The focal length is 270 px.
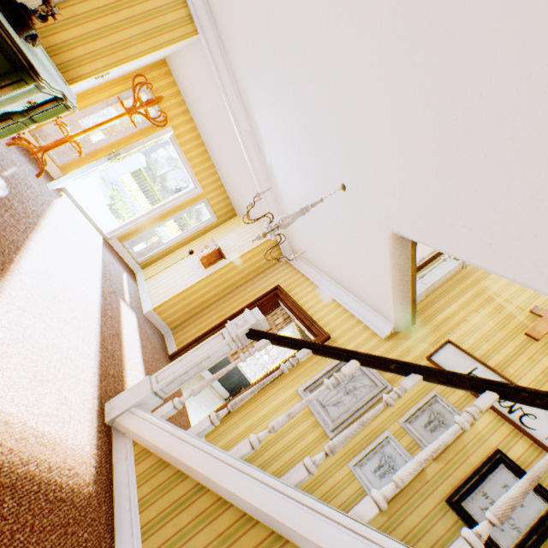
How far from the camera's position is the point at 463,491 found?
8.39 ft

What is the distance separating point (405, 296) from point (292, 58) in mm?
2982

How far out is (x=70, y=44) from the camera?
319 cm

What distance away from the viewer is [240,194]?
621 centimetres

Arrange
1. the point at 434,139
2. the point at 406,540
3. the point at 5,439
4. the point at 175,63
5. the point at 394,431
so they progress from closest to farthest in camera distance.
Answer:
the point at 5,439 < the point at 434,139 < the point at 406,540 < the point at 394,431 < the point at 175,63

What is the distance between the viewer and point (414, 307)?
12.4 feet

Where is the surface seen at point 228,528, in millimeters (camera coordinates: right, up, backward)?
(-269, -1498, -1611)

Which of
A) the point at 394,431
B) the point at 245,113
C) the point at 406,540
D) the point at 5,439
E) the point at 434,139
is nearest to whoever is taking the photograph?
the point at 5,439

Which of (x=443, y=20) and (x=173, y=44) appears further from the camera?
(x=173, y=44)

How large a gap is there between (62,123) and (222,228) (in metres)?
3.46

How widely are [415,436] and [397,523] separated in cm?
81

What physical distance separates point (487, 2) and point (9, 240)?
3.89m

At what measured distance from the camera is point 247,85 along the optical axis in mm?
3787

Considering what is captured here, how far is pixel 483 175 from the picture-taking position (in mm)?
1794

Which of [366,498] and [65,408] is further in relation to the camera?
[65,408]

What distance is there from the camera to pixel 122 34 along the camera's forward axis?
3361 mm

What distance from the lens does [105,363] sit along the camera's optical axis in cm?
287

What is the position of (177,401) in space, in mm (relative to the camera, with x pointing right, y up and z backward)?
(-812, -1072, -2311)

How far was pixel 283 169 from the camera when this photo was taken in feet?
13.9

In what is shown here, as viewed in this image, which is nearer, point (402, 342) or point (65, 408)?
point (65, 408)

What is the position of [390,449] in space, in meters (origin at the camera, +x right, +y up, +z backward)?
(1.28, -1.92, -2.99)

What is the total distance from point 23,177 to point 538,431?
6.75m

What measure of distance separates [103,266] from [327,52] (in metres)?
4.38
